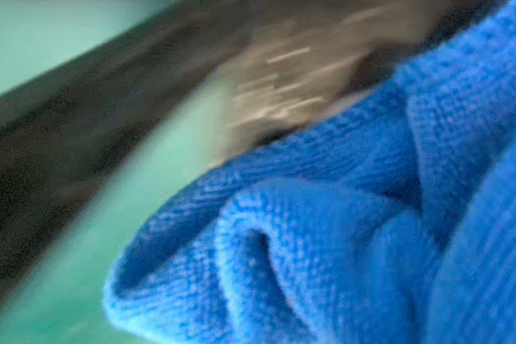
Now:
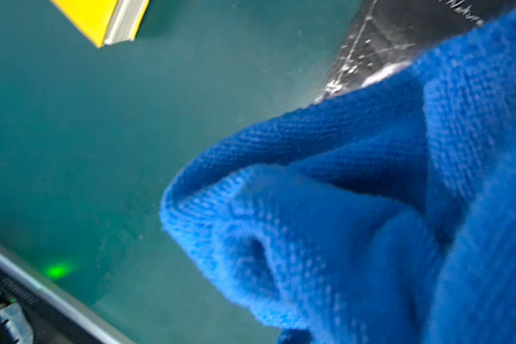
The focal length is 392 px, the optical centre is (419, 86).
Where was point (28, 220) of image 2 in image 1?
out of view
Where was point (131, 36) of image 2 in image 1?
out of view
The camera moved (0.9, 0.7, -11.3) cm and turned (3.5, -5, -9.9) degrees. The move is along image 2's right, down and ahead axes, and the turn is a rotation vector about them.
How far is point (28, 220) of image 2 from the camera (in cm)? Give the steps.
Match in image 1: out of view, so can't triangulate
Estimated depth ≈ 30.7 cm
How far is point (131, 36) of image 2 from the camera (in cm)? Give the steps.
Match in image 1: out of view, so can't triangulate
Estimated depth ≈ 24.9 cm
